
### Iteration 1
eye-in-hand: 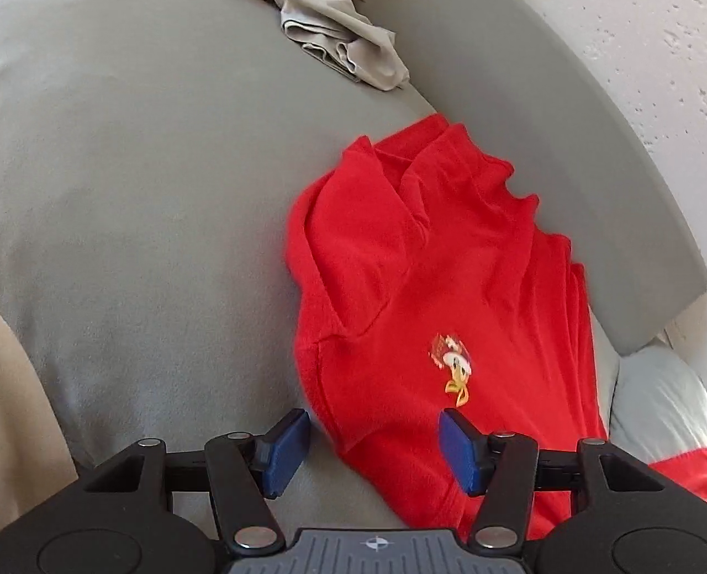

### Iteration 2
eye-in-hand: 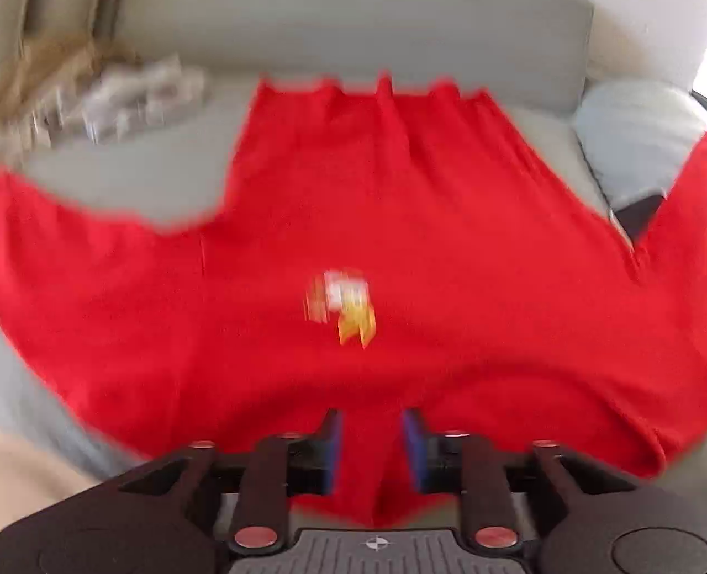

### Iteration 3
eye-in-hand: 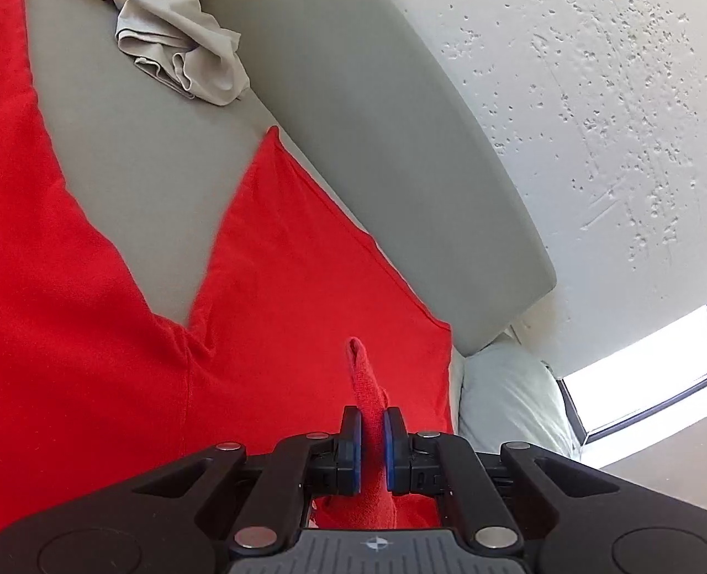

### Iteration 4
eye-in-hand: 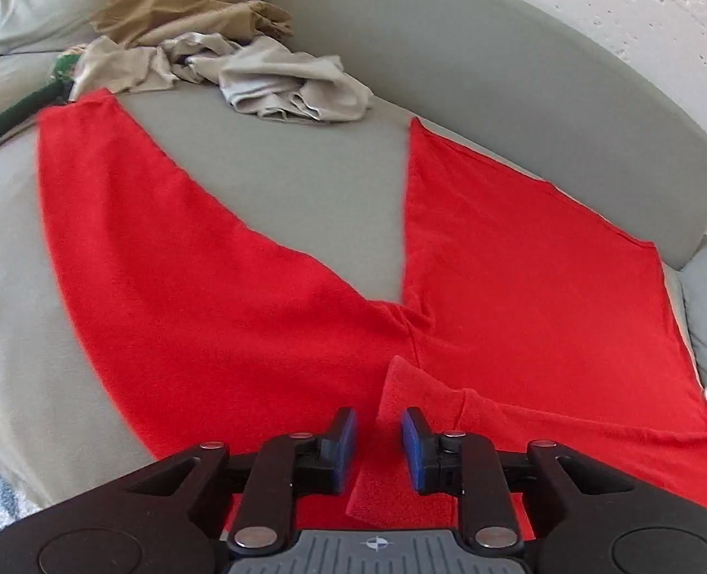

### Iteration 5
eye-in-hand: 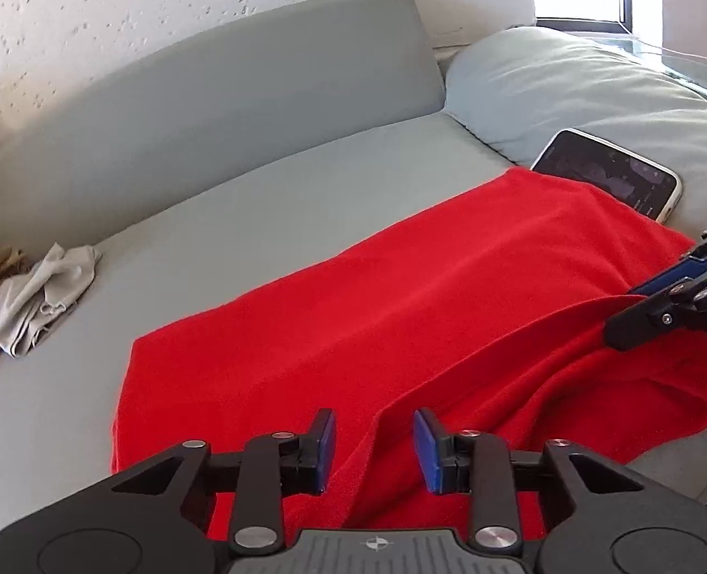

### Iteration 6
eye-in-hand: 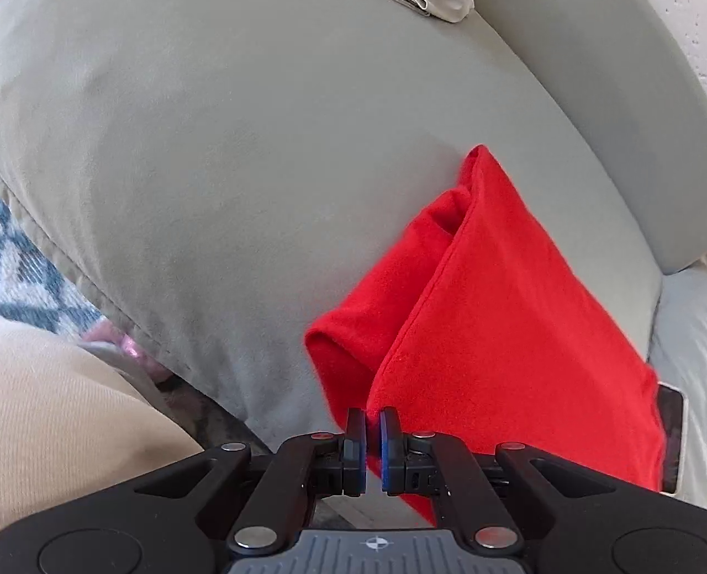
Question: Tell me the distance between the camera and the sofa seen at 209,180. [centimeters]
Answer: 17.8

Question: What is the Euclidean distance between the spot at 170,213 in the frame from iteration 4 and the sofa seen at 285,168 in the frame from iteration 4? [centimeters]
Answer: 12.7

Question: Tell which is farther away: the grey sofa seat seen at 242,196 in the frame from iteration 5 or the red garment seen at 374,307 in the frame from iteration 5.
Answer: grey sofa seat

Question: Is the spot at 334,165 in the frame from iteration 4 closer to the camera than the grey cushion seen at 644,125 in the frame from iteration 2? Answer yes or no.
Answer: Yes

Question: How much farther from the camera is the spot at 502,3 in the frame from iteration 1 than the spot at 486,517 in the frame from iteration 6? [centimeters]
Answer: 48.3

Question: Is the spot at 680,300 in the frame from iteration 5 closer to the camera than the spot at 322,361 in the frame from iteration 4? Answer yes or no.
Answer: Yes

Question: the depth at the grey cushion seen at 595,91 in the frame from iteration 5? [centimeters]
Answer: 40.2

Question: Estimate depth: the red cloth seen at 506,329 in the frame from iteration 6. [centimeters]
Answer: 22.9

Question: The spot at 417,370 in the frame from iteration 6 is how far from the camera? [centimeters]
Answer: 17.4

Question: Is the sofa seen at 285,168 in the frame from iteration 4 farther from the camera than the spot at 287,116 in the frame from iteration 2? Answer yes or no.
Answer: No

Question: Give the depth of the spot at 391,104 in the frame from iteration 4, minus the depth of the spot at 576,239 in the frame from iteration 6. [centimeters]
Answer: 14.3

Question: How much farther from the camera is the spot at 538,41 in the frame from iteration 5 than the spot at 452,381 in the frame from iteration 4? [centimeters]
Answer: 33.9

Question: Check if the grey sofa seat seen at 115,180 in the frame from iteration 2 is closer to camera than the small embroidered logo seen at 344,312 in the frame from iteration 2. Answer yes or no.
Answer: No

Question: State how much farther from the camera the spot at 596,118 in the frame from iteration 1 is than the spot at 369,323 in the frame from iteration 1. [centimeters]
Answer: 37.3

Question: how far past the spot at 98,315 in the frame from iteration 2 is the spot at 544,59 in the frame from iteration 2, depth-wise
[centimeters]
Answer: 33.1

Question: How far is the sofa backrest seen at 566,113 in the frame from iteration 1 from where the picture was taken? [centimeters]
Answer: 55.8

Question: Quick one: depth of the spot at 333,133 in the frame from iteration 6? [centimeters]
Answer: 23.4

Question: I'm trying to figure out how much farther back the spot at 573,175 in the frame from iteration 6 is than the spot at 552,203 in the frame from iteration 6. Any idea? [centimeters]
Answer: 6.3

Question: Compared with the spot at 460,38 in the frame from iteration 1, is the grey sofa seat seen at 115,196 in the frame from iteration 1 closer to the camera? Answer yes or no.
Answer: Yes

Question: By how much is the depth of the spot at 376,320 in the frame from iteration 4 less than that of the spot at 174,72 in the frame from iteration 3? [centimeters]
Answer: 13.1

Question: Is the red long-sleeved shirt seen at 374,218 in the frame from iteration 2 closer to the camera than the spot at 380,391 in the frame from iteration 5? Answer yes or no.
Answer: No

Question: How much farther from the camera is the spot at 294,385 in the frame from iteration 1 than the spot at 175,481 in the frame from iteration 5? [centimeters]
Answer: 9.6

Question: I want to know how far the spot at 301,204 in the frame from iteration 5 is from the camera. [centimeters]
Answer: 45.2

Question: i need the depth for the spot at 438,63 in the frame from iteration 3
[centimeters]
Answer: 61.7

